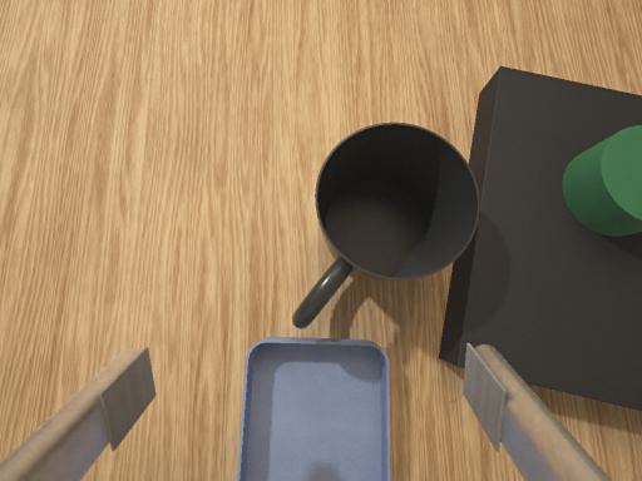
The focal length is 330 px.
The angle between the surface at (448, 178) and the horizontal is 86 deg.
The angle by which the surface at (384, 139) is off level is 86 deg.
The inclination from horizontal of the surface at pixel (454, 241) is 86 deg.
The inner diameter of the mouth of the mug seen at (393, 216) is 7.5 centimetres.
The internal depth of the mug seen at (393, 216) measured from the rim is 6.1 centimetres.
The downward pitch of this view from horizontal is 79 deg.
